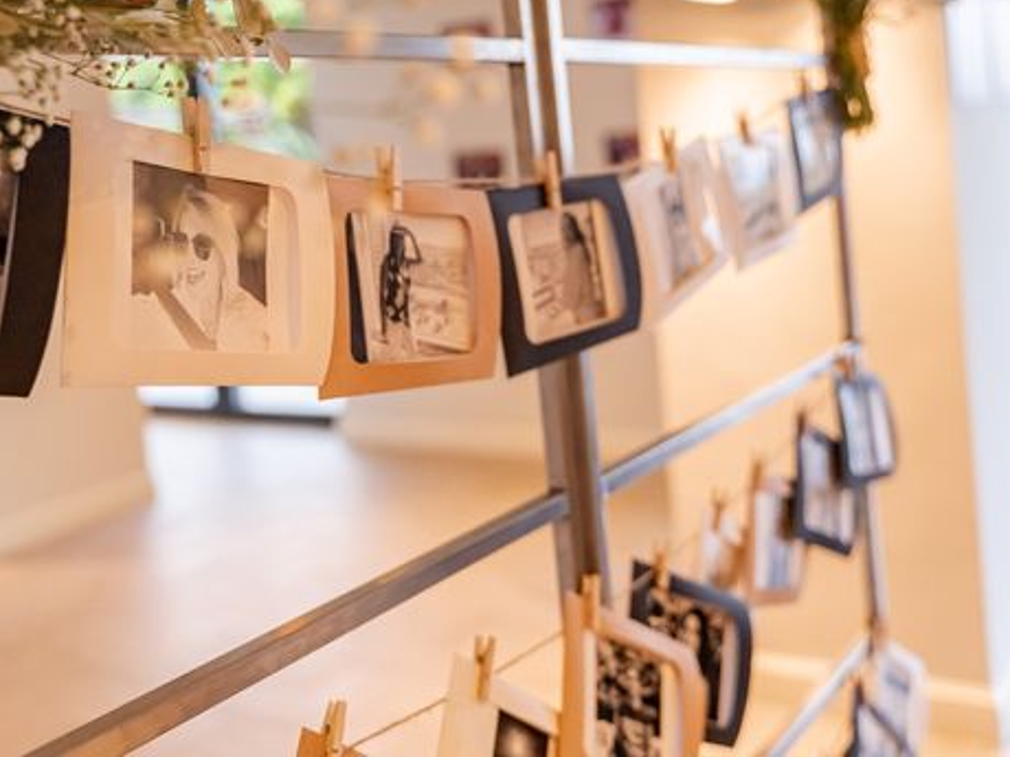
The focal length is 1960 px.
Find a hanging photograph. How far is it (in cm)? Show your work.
Pixel: (192, 262)
Edge pixels: (71, 196), (328, 339)
Apparent size = √((328 − 71)² + (339 − 196)²) = 294 px
Physical size ≈ 15.5 cm
Depth = focal length × physical size ÷ apparent size = 1960 × 15.5 ÷ 294 = 103.3 cm
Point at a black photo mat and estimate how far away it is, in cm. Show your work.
Pixel: (510, 270)
Edge pixels: (541, 365), (585, 176)
Apparent size = √((585 − 541)² + (365 − 176)²) = 194 px
Physical size ≈ 13.3 cm
Depth = focal length × physical size ÷ apparent size = 1960 × 13.3 ÷ 194 = 134.4 cm
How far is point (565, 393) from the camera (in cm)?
145.9
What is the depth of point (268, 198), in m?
1.085
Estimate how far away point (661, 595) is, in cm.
154.0
